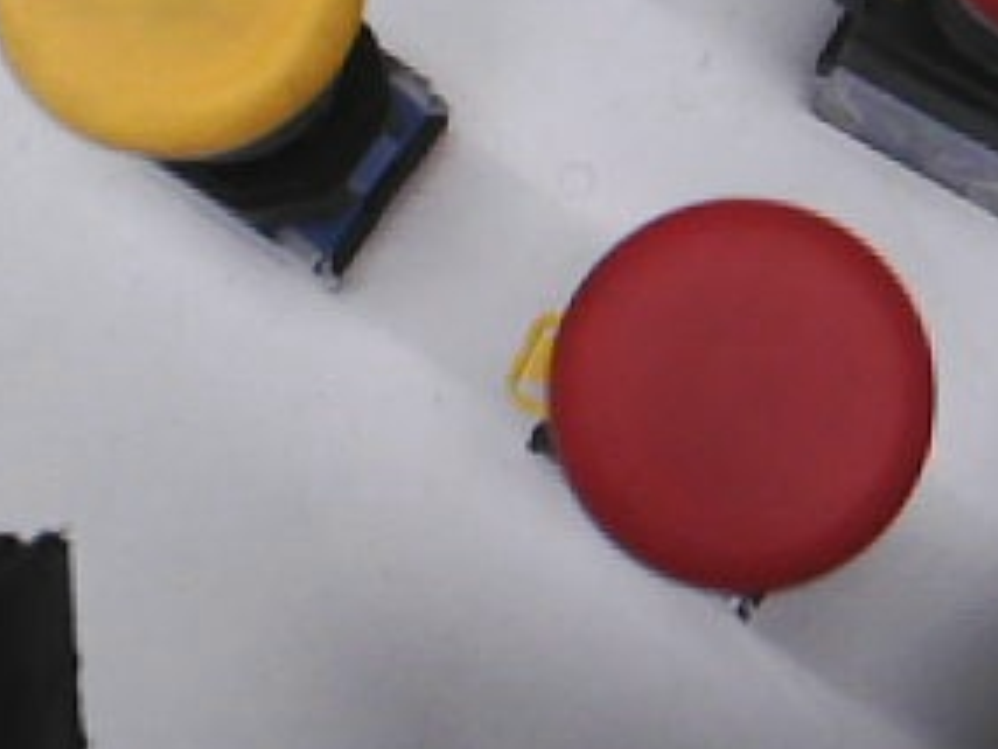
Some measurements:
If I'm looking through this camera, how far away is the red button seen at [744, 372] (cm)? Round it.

17

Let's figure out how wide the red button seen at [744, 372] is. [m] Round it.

0.04

